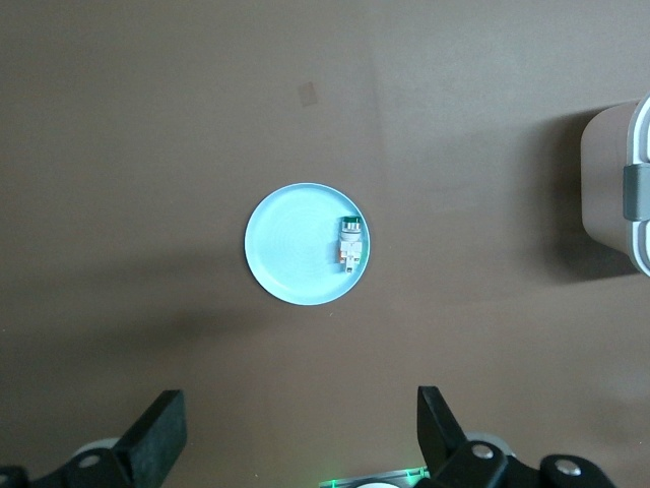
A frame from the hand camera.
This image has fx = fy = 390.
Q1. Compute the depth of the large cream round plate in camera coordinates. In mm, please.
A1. No large cream round plate in view, so I can't say.

